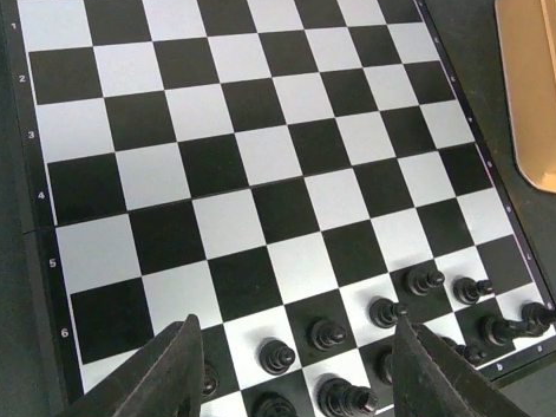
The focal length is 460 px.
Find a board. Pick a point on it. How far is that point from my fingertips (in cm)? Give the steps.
Where the fingertips would meet: at (300, 347), depth ≈ 9.6 cm
Board: at (249, 149), depth ≈ 25.6 cm
Ahead = object depth - fingertip depth = 25.6 - 9.6 = 16.0 cm
Right of the fingertips ≈ -2.7 cm
Down from the fingertips ≈ -5.4 cm
Straight-line distance = √(ahead² + right² + down²) = √(16.0² + (-2.7)² + (-5.4)²) = 17.1 cm
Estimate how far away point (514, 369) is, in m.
0.26
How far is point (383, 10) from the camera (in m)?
0.32
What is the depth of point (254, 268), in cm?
23.4
